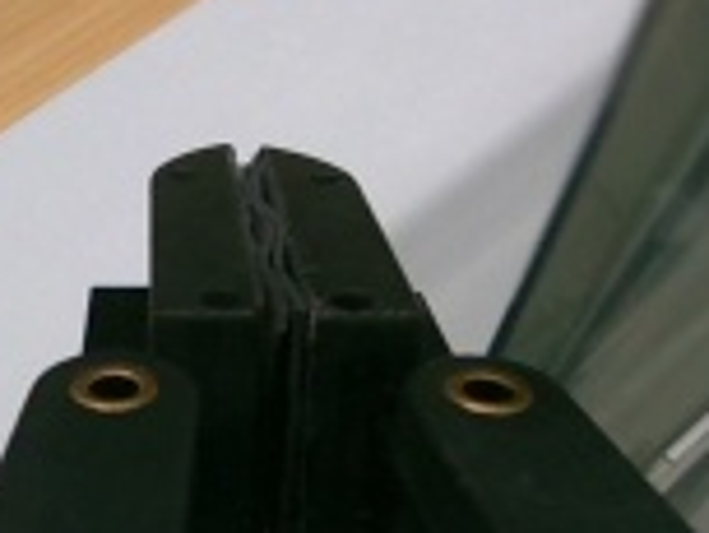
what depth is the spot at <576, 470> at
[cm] 7 centimetres
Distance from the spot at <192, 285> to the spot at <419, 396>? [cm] 2 centimetres
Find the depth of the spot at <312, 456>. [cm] 9 centimetres
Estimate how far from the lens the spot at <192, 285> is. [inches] 3 inches
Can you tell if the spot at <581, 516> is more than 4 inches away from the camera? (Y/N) N
